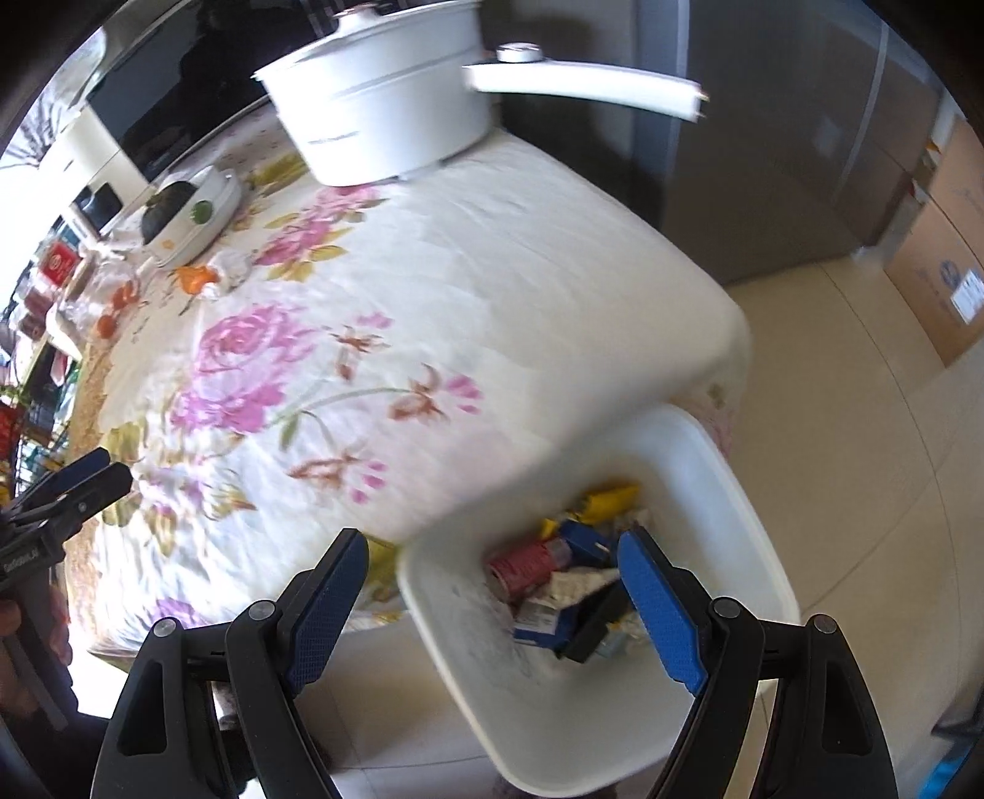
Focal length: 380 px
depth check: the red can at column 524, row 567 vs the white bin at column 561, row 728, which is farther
The red can.
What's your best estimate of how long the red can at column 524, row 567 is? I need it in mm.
93 mm.
